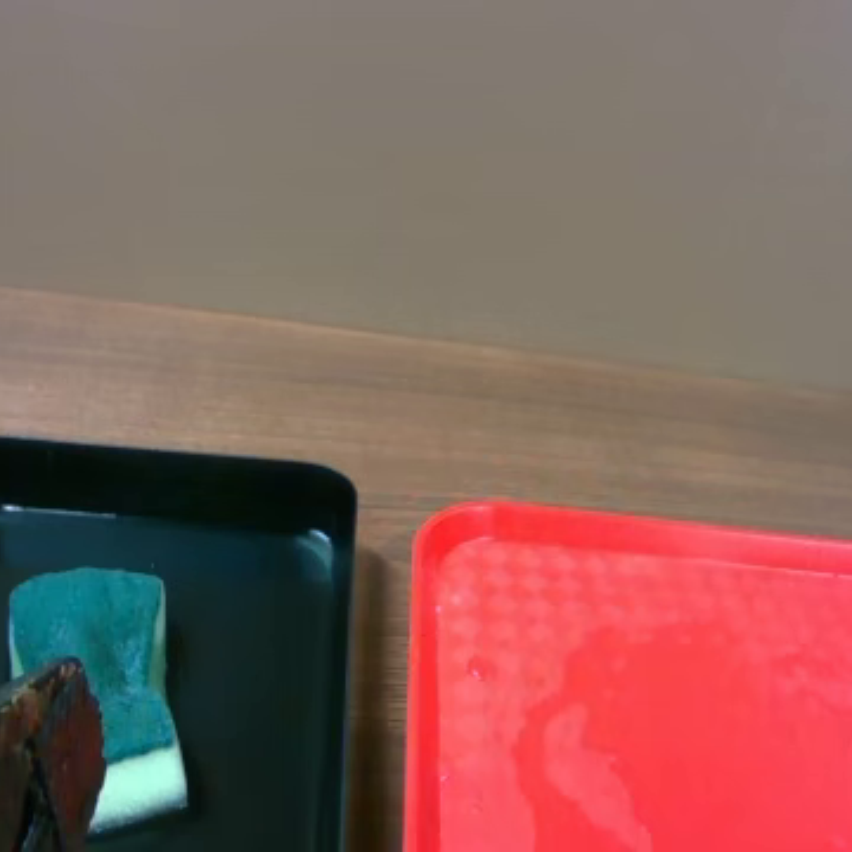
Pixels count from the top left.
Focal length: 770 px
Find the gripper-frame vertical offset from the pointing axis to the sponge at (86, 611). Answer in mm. Down: 106 millimetres
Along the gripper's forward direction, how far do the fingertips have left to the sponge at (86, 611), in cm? 14.4 centimetres
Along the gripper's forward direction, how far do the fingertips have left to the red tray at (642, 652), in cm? 19.7 centimetres
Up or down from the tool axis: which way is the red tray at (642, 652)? Down
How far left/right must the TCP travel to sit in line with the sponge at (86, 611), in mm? Left: 141 millimetres
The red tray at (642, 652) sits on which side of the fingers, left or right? Right
